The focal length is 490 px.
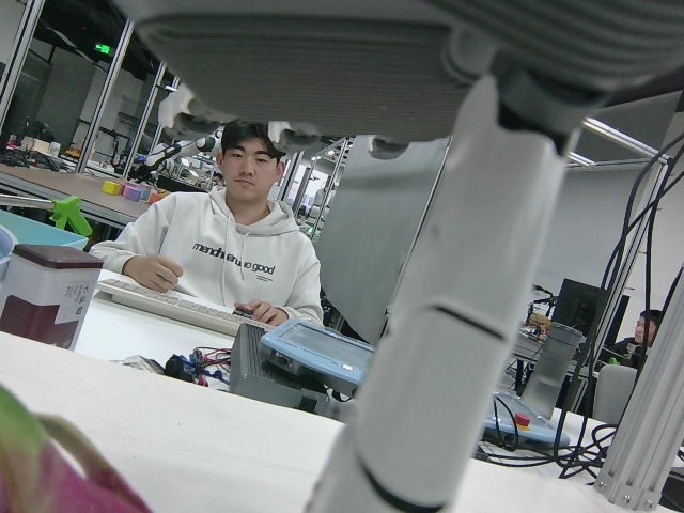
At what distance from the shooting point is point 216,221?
1422mm

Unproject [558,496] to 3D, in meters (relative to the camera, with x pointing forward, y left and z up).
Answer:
(0.521, -0.227, -0.256)

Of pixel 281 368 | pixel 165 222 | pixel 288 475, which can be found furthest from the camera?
pixel 165 222

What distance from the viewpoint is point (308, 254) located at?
150.8 cm

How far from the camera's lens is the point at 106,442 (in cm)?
33.7

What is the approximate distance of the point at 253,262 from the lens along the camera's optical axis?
141.6cm

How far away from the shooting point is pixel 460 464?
0.105 meters

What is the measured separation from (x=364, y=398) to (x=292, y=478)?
0.304m

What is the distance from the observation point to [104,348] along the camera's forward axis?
682mm

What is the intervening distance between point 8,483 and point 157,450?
0.256 m

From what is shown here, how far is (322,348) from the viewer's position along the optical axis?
28.59 inches

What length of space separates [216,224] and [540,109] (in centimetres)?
139.7

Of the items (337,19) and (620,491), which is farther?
(620,491)

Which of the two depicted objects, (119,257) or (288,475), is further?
(119,257)

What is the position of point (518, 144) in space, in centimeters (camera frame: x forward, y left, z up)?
(8.2, -2.9, 1.8)

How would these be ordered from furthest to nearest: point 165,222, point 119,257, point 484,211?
1. point 165,222
2. point 119,257
3. point 484,211

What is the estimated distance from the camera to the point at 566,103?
8.0cm

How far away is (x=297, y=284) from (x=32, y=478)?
1351 millimetres

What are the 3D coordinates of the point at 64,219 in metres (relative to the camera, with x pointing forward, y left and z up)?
(1.048, 0.593, 0.074)

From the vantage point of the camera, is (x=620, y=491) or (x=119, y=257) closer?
(x=620, y=491)

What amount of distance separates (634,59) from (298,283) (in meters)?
1.412

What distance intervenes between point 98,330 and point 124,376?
1.145 feet

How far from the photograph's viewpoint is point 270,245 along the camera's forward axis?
1458mm
